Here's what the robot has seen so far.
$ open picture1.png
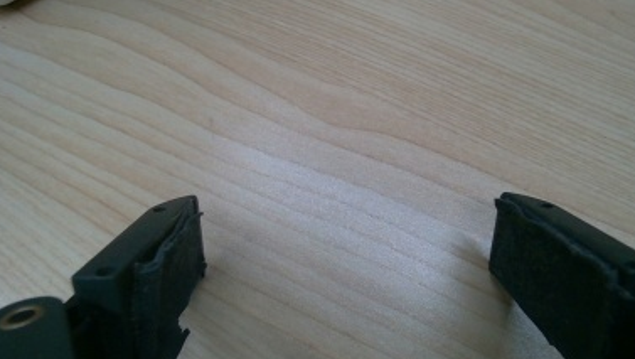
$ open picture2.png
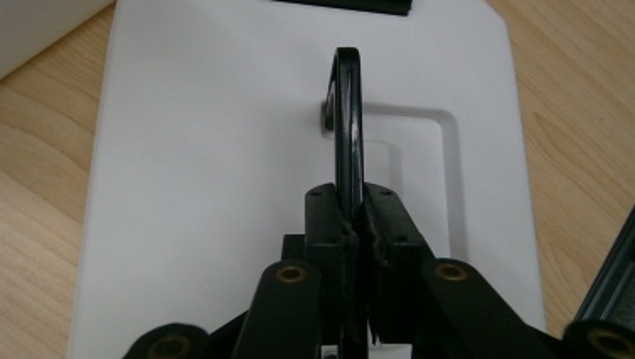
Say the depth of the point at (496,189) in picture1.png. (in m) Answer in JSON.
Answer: {"value_m": 0.116}
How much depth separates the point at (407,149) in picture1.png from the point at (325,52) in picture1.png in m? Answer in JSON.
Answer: {"value_m": 0.022}
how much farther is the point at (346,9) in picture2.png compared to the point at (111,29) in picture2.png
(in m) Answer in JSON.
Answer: {"value_m": 0.027}
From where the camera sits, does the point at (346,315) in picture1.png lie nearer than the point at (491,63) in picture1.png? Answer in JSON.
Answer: {"value": true}
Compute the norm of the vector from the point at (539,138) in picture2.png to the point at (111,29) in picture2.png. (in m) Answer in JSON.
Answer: {"value_m": 0.229}
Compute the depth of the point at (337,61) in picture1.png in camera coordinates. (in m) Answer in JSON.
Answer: {"value_m": 0.143}
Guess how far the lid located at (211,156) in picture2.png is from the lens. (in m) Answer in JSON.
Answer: {"value_m": 0.170}
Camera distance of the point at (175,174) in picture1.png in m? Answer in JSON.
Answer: {"value_m": 0.116}
